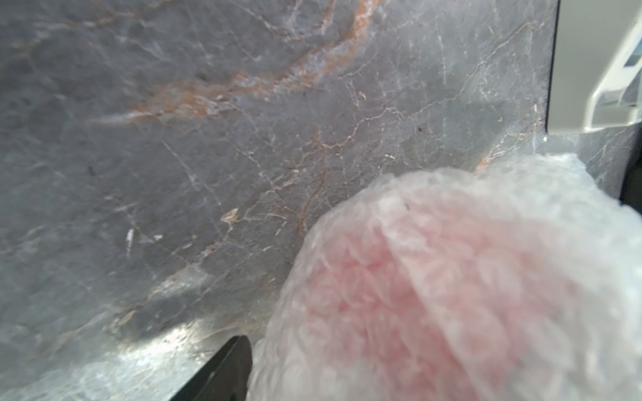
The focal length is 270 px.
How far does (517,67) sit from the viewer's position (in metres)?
0.16

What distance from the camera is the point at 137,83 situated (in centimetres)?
8.6

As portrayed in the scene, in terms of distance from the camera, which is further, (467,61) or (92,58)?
(467,61)

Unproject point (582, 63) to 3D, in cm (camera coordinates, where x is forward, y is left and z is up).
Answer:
(16.3, -17.3, 8.5)

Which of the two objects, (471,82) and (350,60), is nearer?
(350,60)

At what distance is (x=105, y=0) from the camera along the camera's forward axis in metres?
0.08

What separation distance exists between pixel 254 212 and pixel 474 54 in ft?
0.46

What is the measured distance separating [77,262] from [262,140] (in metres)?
0.07

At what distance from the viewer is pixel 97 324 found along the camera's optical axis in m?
0.10

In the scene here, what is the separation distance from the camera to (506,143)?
169mm

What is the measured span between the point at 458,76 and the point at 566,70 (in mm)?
101

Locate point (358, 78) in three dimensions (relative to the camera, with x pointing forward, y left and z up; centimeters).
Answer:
(11.5, -1.7, 4.9)

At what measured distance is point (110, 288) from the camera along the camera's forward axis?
0.09 m

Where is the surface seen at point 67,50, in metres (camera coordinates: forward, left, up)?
(0.079, 0.068, 0.038)

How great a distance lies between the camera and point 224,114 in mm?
97

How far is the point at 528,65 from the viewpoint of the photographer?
162 mm

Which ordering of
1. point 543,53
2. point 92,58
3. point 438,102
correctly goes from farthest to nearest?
1. point 543,53
2. point 438,102
3. point 92,58

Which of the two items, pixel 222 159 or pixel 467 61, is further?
pixel 467 61

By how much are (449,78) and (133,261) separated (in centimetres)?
15.9

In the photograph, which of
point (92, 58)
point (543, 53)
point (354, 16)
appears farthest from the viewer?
point (543, 53)

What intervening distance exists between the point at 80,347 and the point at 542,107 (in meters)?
0.28

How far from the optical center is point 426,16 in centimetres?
12.3
